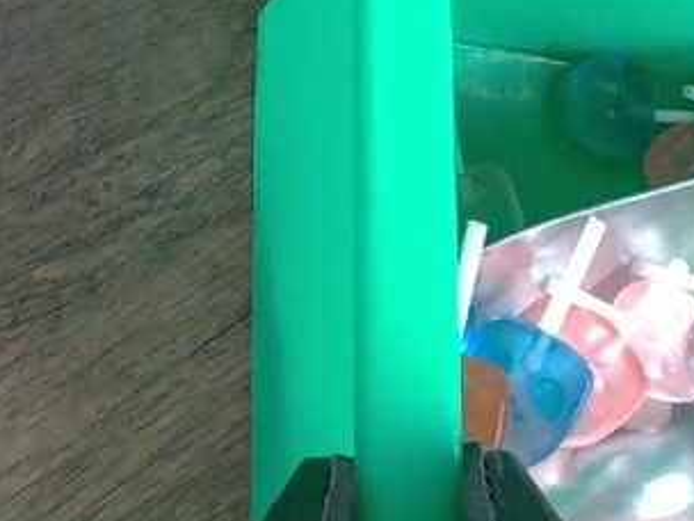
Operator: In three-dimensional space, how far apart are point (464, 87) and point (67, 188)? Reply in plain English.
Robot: Straight line: 79 mm.
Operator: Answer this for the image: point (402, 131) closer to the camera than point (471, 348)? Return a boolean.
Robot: true
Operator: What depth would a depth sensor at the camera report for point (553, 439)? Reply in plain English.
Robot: Approximately 144 mm.
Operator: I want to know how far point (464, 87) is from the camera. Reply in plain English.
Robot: Maybe 180 mm.
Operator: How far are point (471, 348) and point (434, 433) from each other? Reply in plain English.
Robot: Close to 52 mm.
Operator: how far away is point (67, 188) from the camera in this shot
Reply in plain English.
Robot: Around 155 mm.
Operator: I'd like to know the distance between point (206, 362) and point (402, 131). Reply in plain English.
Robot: Just about 83 mm.
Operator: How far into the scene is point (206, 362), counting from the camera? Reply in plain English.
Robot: I'd estimate 162 mm.
